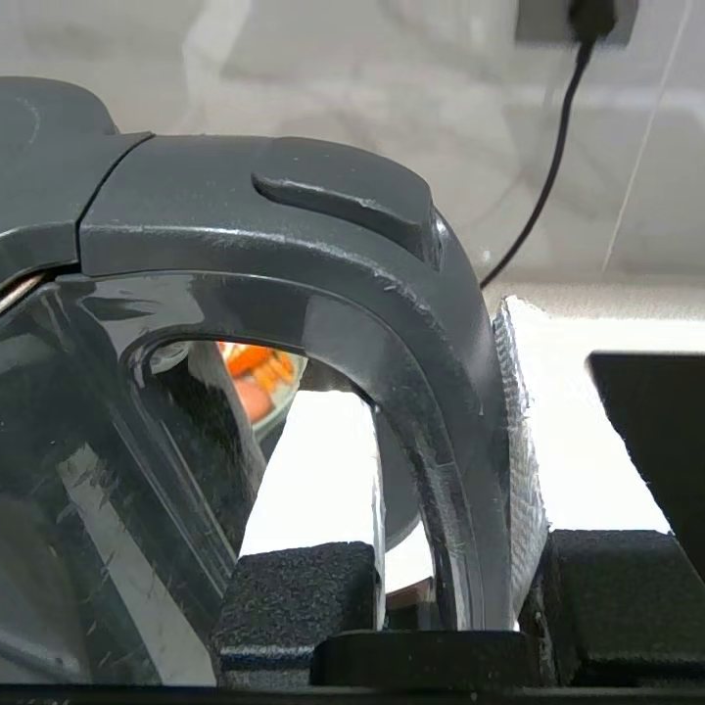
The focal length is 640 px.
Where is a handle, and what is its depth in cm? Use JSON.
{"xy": [273, 243], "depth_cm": 8.1}
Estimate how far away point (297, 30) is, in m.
0.474
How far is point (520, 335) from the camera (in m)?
0.104
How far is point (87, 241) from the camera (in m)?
0.086
